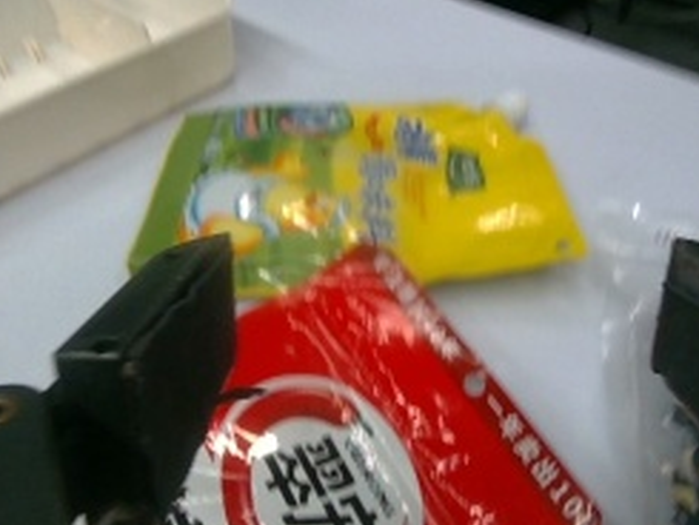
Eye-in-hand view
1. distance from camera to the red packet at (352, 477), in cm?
21.9 centimetres
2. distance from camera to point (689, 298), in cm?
8.9 centimetres
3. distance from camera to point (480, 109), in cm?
35.2 centimetres
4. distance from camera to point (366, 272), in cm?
26.3 centimetres
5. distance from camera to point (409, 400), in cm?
22.8 centimetres
